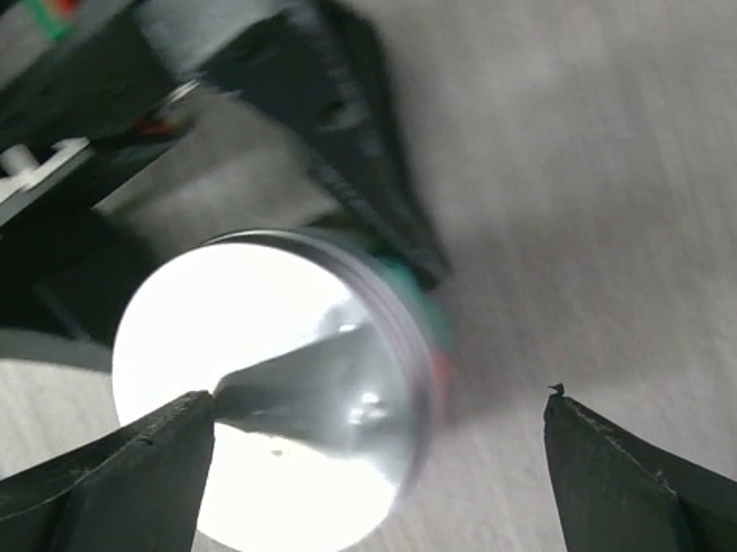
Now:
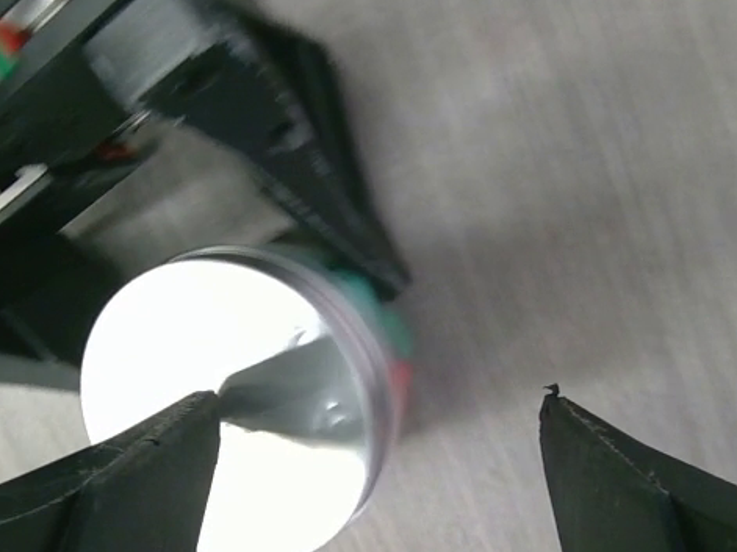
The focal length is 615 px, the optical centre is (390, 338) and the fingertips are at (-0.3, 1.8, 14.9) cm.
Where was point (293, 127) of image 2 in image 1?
[345, 106]
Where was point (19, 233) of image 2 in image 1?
[55, 208]
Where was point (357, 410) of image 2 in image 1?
[397, 404]
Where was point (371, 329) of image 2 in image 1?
[414, 319]
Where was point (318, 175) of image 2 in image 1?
[367, 157]
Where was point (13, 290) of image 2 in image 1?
[47, 267]
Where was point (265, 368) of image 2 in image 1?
[282, 362]
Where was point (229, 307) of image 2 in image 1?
[271, 293]
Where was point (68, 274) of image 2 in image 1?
[101, 252]
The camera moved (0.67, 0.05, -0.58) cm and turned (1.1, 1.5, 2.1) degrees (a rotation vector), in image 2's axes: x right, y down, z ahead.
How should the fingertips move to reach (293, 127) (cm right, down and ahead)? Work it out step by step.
In image 1: (345, 106)
Lens distortion: small
Without the rotation = (345, 106) rotated by (-1.1, -1.5, -2.1) degrees = (321, 121)
Shift in x = 321 - 293 = 28 px
Pixels from centre = 321 - 390 = -69 px
Depth = (focal length * move right - pixels from centre * move ahead) / shift = (615 * 0.67 - (-69) * (-0.58)) / 28 = (412.05 - 40.02) / 28 = 372.03 / 28 = 13.3 cm
Right of the camera = (x - centre x) * depth / focal length = (293 - 390) * 13.3 / 615 = -2.1 cm
Down from the camera = (y - centre y) * depth / focal length = (127 - 338) * 13.3 / 615 = -4.6 cm
Offset = (right, down, depth) - fingertips = (-2.1, -4.6, 13.3) - (-0.3, 1.8, 14.9) = (-1.8, -6.4, -1.6) cm
Between the fingers? no
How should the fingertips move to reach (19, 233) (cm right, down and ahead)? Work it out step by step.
In image 1: (55, 208)
Lens distortion: small
Without the rotation = (55, 208) rotated by (-1.1, -1.5, -2.1) degrees = (31, 231)
Shift in x = 31 - 19 = 12 px
Pixels from centre = 31 - 390 = -359 px
Depth = (focal length * move right - pixels from centre * move ahead) / shift = (615 * 0.67 - (-359) * (-0.58)) / 12 = (412.05 - 208.22) / 12 = 203.83 / 12 = 17.0 cm
Right of the camera = (x - centre x) * depth / focal length = (19 - 390) * 17.0 / 615 = -10.3 cm
Down from the camera = (y - centre y) * depth / focal length = (233 - 338) * 17.0 / 615 = -2.9 cm
Offset = (right, down, depth) - fingertips = (-10.3, -2.9, 17.0) - (-0.3, 1.8, 14.9) = (-10.0, -4.7, 2.1) cm
Between the fingers? no
